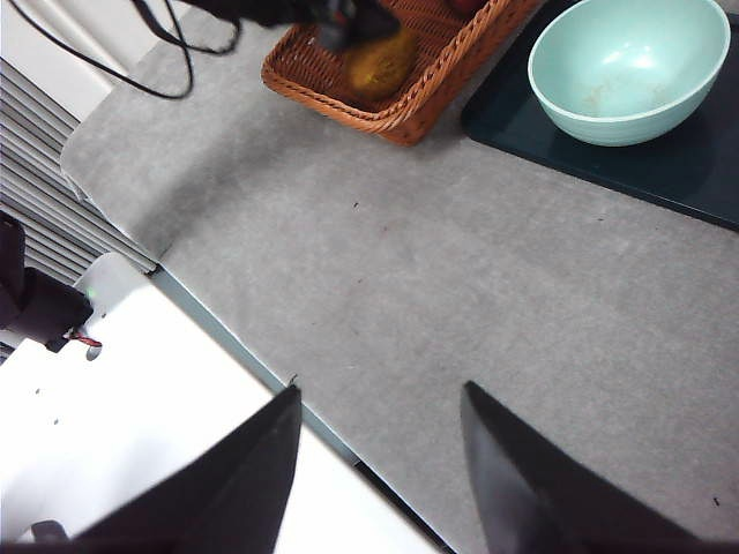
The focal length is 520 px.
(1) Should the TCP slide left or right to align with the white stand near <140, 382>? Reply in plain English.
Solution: The white stand near <140, 382> is positioned to the gripper's left.
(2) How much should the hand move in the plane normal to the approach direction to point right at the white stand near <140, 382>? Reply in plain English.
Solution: The alignment correction needed for the white stand near <140, 382> in the gripper frame is 20.9 cm left and 18.1 cm down.
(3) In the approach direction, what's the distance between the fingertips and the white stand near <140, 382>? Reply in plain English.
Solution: For the fingertips to be even with the white stand near <140, 382>, the arm must advance 28.9 cm.
